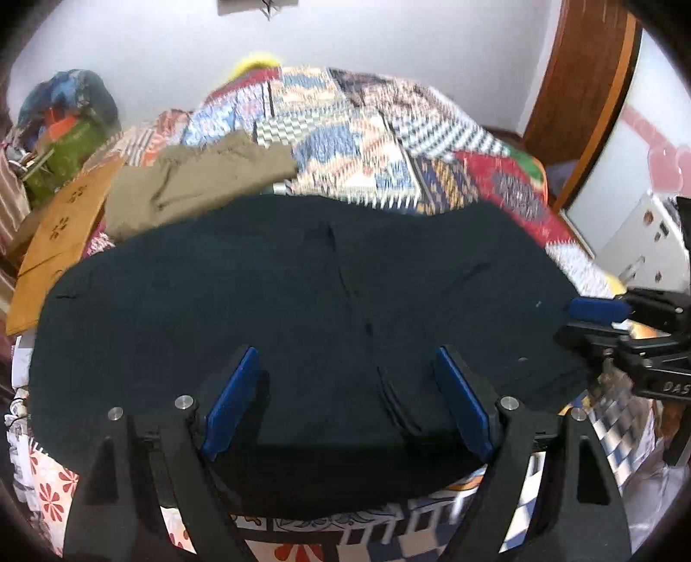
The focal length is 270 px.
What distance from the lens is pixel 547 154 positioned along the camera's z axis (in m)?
1.545

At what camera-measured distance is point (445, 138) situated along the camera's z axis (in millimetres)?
396

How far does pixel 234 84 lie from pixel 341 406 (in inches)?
31.74

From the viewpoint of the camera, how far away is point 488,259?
17.5cm

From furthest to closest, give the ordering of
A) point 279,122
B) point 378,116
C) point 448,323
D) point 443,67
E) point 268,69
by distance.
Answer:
point 443,67 > point 268,69 > point 279,122 > point 378,116 > point 448,323

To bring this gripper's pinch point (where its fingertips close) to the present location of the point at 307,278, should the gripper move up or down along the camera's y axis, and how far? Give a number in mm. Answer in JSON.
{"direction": "up", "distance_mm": 36}

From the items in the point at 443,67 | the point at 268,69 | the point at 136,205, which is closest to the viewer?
the point at 136,205

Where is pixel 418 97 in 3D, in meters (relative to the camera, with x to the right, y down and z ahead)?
(0.171, -0.432, 0.507)

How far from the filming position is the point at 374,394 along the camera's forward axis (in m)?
0.114

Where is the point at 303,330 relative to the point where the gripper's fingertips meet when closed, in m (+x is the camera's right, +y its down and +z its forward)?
(-0.022, -0.008, 0.006)

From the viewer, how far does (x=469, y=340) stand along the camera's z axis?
134 mm

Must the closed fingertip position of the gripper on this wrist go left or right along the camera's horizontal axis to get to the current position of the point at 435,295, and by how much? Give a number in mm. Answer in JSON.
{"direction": "right", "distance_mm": 54}

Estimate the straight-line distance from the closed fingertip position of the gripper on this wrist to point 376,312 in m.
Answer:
0.028

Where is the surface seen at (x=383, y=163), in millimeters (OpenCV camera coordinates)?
(49, -153, 324)

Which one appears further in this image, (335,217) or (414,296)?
(335,217)

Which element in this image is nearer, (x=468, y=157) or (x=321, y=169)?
(x=321, y=169)

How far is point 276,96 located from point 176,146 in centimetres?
28.7

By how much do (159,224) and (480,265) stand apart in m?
0.350

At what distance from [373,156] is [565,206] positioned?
1.447 metres

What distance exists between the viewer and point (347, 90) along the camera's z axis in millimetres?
524

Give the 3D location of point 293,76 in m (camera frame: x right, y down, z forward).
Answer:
(-0.142, -0.547, 0.552)

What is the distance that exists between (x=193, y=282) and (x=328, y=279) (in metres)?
0.093

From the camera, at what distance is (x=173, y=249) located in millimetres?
177

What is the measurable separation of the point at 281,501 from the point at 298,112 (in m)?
0.615

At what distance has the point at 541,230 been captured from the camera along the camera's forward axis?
0.310 metres

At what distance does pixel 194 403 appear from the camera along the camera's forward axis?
0.064 m

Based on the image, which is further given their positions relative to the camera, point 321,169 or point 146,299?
point 321,169
